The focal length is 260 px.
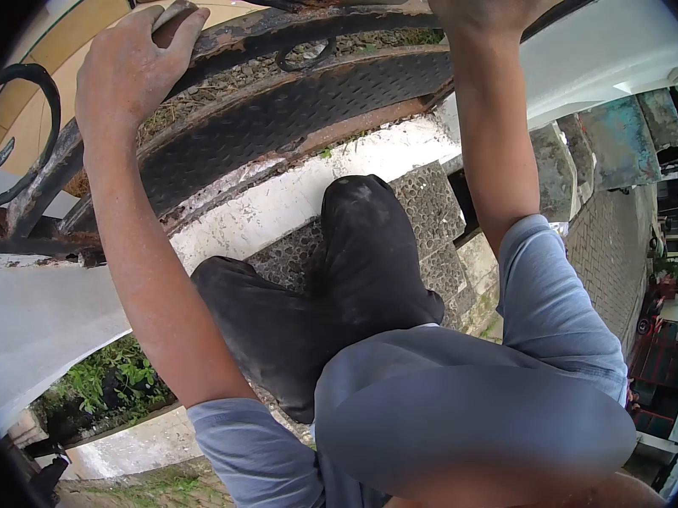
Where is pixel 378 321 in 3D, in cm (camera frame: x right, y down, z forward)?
(7.4, 12.8, 47.6)

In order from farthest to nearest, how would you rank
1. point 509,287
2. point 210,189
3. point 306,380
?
point 210,189
point 306,380
point 509,287

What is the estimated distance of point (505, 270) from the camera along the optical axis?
0.239 metres

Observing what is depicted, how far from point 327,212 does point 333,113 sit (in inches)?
7.67

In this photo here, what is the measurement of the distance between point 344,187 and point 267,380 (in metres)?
0.393

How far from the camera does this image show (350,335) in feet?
1.503

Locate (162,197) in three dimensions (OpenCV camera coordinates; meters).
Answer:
(-0.287, -0.091, 0.344)

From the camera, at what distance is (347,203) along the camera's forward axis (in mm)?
478

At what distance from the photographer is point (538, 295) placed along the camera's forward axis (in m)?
0.191

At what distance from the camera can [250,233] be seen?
0.552m

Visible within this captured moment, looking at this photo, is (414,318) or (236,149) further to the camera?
(414,318)

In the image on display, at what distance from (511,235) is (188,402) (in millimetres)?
352

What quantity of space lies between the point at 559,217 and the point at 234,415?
2.254 meters

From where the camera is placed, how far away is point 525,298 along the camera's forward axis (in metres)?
0.209

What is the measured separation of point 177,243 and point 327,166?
396 mm

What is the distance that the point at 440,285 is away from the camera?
3.076ft

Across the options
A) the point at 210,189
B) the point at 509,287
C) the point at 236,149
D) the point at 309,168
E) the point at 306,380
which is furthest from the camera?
the point at 309,168

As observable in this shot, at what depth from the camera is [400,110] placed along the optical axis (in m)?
0.596

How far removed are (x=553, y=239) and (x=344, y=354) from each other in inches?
14.10

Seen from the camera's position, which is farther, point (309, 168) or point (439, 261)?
point (439, 261)

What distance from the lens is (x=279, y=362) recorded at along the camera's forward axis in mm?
423

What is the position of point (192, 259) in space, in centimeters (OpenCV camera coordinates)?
(-33.2, 1.3, 52.2)

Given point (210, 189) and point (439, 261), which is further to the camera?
point (439, 261)
